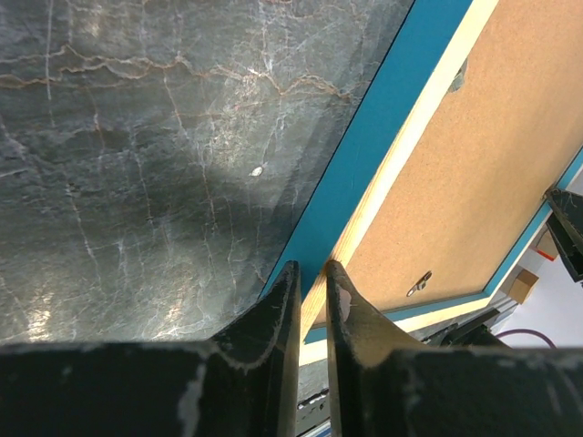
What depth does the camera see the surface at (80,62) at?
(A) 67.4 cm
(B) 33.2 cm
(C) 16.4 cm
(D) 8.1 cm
D
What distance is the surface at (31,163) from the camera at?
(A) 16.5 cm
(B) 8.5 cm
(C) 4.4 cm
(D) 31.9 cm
B
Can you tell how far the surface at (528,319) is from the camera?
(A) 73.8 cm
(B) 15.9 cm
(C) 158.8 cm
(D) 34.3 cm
A
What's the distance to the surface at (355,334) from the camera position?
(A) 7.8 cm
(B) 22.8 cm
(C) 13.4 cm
A
